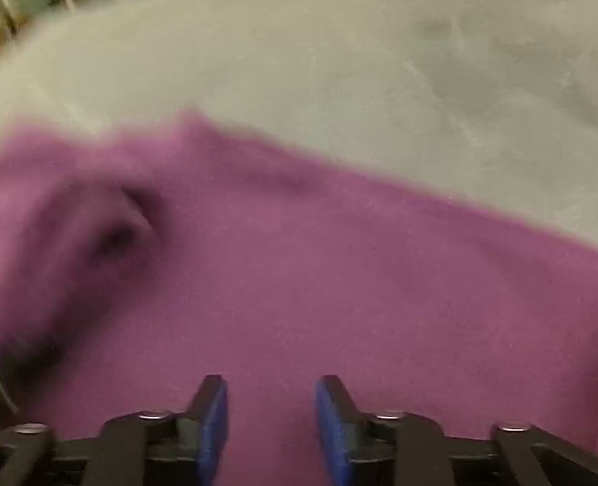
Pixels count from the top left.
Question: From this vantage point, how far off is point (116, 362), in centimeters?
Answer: about 23.4 cm

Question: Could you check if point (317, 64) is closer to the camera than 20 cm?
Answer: no

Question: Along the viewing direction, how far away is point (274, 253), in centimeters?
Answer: about 25.3 cm

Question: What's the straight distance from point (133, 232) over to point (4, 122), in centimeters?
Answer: about 29.5 cm

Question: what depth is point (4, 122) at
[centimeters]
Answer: about 46.6 cm

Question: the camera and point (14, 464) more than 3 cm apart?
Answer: yes

